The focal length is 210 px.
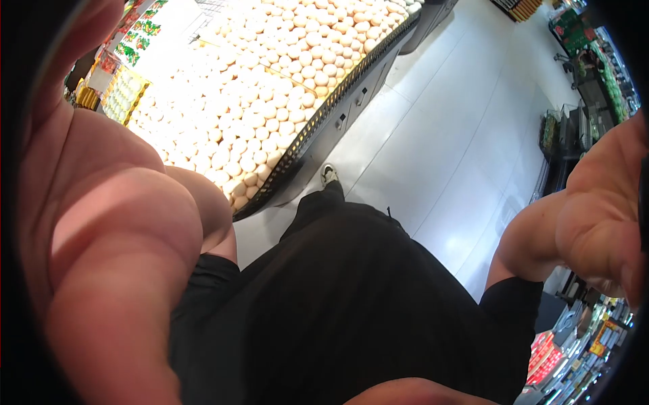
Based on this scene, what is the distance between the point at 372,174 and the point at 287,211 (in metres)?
0.703

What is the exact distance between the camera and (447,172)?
145.3cm

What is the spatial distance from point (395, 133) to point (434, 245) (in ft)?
2.950

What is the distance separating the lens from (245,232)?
142.3 cm

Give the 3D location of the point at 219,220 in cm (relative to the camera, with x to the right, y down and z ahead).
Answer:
(-13.6, 1.9, 21.4)

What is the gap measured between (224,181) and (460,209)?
5.324 ft

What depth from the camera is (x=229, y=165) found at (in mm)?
557

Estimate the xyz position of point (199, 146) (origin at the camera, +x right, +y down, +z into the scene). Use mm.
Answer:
(-436, -183, 540)

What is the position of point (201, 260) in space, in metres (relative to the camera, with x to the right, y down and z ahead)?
(-0.160, 0.067, 0.201)

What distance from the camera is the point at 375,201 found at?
57.89 inches

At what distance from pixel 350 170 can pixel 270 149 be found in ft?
3.087

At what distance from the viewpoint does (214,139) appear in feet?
1.751

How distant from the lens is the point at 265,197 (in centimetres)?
66.6

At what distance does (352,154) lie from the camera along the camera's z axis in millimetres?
1468

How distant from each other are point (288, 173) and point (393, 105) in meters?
1.182

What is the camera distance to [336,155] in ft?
4.917

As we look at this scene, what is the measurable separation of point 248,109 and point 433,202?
1.377m

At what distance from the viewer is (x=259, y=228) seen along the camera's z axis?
1.471 metres
